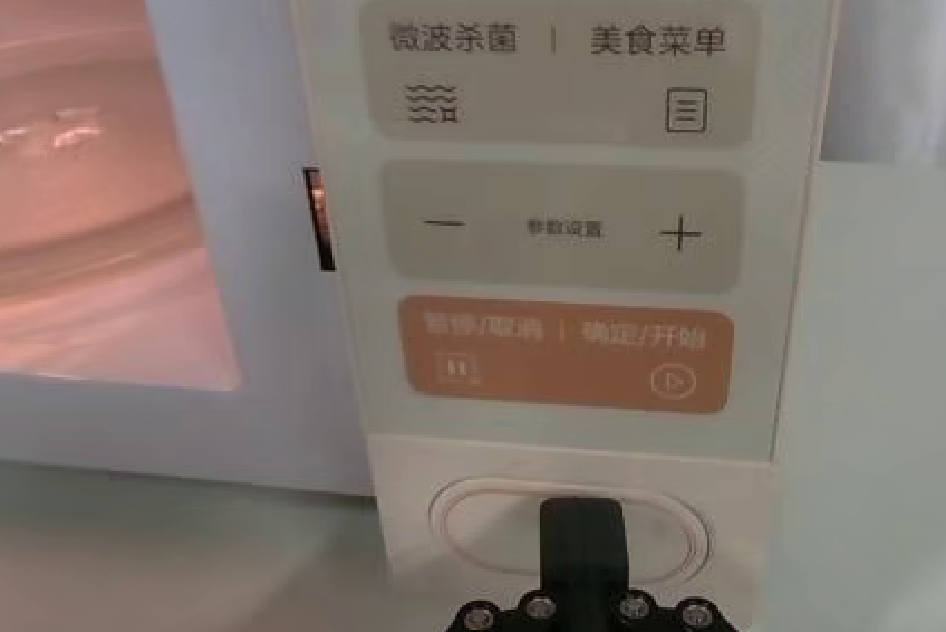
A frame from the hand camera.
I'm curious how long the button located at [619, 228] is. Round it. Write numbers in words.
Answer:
Two inches
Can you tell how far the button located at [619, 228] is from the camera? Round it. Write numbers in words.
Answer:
Six inches
